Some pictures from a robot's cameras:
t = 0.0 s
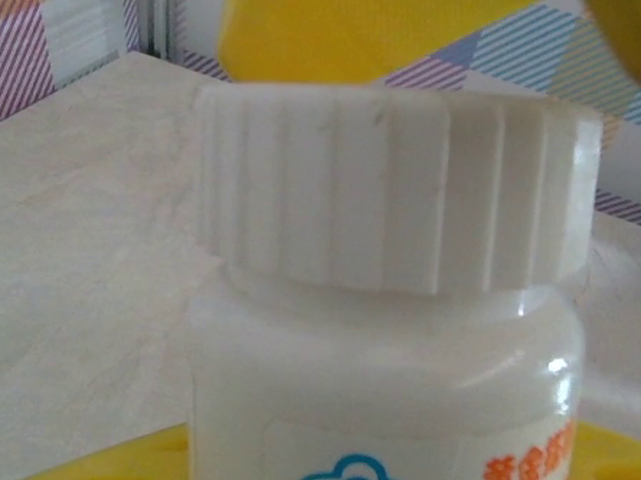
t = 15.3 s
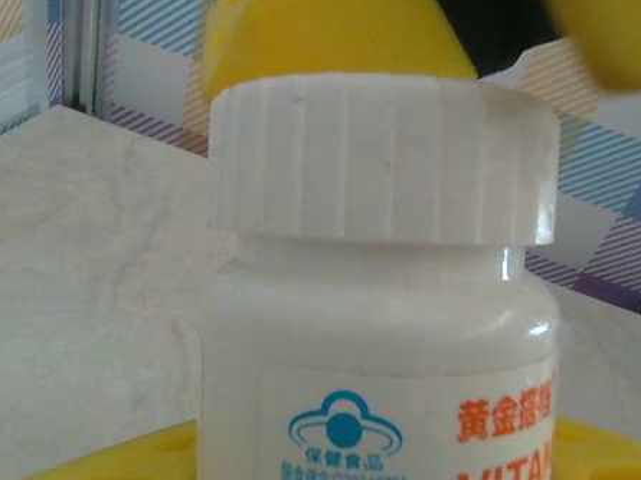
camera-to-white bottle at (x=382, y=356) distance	48mm
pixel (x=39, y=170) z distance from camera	534mm
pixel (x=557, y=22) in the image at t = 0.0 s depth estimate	557mm
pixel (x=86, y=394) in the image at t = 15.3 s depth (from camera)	367mm
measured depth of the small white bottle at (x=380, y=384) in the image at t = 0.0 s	43mm
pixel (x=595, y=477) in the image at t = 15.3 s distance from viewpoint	64mm
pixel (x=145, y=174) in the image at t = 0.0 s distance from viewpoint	503mm
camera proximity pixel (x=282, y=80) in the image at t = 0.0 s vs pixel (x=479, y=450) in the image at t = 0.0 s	Pixel (x=479, y=450) in the image at t = 0.0 s
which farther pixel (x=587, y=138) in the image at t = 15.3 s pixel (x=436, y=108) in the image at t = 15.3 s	Pixel (x=587, y=138) in the image at t = 15.3 s
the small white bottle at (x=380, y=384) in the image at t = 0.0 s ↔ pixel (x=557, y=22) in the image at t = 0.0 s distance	614mm
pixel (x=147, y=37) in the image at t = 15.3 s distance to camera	646mm
